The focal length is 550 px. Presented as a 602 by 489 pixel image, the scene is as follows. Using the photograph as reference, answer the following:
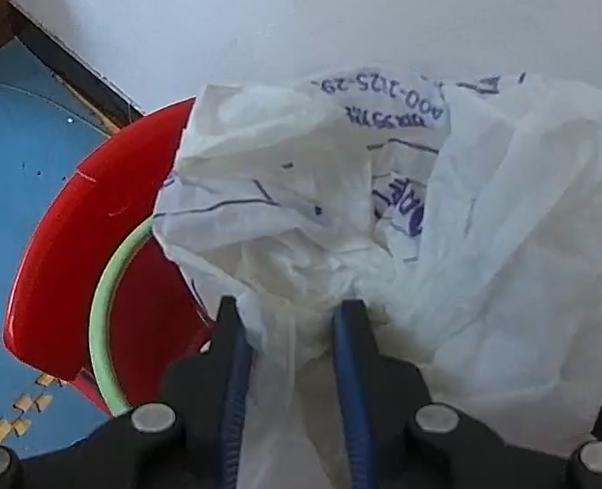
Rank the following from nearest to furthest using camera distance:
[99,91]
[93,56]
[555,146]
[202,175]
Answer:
[555,146], [202,175], [93,56], [99,91]

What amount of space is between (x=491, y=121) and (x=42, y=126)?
3.103 feet

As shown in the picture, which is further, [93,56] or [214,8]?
[93,56]

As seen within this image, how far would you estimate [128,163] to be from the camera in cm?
42.2

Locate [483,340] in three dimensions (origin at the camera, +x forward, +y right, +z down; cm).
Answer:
(10.3, 3.6, 2.0)

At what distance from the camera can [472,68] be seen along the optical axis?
0.369 m

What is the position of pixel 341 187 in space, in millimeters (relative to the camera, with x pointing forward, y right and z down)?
(116, 9, -12)

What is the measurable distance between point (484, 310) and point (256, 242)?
5.0cm

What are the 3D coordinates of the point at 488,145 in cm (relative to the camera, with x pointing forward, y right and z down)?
(10.2, 3.7, -1.9)

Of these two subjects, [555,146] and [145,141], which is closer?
[555,146]

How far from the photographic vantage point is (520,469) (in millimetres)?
75

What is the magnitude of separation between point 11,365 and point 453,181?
86.2cm

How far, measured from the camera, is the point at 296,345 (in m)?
0.111

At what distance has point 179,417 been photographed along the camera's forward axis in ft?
0.271

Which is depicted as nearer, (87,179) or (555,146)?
(555,146)

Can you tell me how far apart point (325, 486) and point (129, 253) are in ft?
1.074

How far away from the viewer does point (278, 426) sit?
4.41 inches

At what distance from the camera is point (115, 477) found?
6.9 cm

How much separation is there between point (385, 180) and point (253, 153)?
3.0 centimetres

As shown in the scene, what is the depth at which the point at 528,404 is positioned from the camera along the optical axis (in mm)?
103

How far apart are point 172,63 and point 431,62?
36.4 centimetres

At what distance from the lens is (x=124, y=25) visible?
2.057ft

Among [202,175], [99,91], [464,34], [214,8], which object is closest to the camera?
[202,175]
